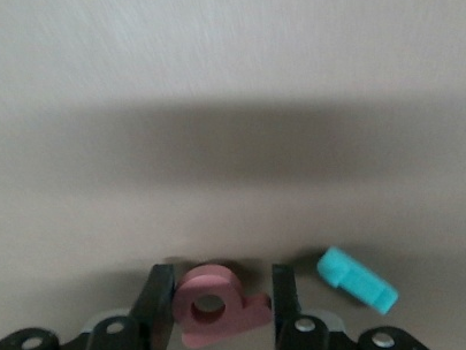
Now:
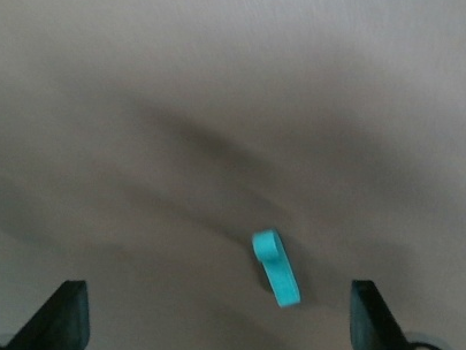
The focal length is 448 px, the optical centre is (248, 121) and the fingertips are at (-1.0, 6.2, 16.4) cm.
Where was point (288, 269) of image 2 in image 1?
[370, 276]
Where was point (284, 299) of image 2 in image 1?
[383, 306]
